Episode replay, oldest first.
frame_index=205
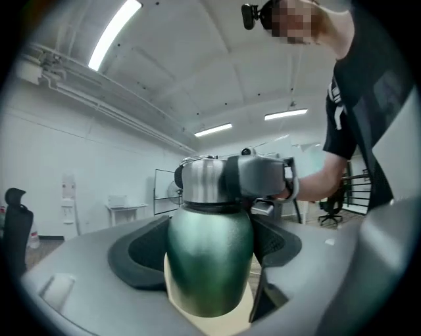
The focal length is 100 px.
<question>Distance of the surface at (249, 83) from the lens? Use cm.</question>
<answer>210 cm</answer>
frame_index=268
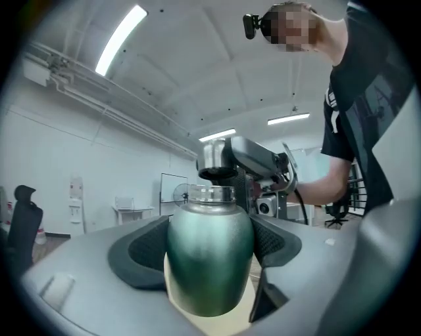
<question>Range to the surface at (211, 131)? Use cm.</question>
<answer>426 cm</answer>
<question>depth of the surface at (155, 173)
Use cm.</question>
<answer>289 cm</answer>
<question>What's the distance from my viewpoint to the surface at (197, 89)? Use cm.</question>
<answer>224 cm</answer>
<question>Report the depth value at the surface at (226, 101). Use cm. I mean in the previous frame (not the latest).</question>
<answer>278 cm</answer>
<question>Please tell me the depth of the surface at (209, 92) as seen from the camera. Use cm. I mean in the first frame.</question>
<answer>242 cm</answer>
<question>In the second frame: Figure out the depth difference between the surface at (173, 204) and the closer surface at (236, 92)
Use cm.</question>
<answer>85 cm</answer>
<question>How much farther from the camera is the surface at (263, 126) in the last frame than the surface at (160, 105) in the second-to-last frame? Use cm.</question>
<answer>103 cm</answer>
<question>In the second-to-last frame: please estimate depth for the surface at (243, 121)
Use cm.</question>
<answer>363 cm</answer>
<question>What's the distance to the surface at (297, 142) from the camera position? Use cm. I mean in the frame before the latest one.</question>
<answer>287 cm</answer>
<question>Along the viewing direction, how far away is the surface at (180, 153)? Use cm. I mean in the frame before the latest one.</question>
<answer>420 cm</answer>
